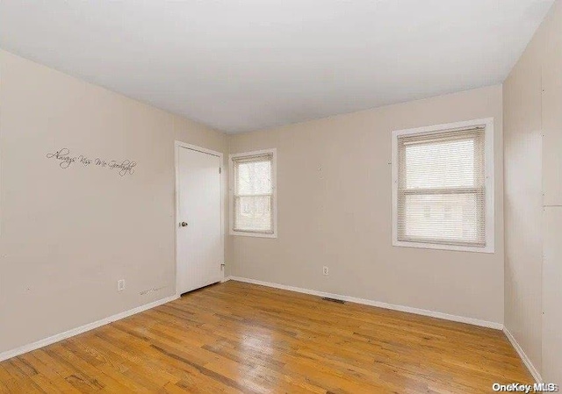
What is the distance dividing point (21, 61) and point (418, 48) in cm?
333

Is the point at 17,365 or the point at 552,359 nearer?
the point at 552,359

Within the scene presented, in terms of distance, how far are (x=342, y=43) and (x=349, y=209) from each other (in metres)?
2.10

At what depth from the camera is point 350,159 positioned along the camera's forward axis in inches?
146

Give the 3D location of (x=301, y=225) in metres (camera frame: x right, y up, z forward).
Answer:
(0.30, -0.41, 4.10)

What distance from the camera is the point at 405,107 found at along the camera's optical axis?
336 centimetres

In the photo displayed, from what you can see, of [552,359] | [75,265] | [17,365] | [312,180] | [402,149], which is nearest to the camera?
[552,359]

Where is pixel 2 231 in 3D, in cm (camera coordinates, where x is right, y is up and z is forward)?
(-226, -28, 226)

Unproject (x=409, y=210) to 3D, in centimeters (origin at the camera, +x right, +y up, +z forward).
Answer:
(153, -16, 332)

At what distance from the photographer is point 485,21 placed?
6.29ft

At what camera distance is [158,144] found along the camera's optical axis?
3607 millimetres

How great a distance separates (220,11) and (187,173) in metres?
2.52

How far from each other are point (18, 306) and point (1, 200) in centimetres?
90

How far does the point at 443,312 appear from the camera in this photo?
3111mm

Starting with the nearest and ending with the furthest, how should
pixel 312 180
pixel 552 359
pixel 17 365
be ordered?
pixel 552 359 < pixel 17 365 < pixel 312 180

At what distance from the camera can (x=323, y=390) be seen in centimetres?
189

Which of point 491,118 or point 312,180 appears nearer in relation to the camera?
point 491,118

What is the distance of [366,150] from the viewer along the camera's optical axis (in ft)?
11.8

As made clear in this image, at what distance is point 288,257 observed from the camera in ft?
13.8

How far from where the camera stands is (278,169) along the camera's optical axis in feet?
14.1

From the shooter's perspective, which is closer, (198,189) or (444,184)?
(444,184)

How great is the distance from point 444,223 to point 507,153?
0.90 metres

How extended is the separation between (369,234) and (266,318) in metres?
1.62
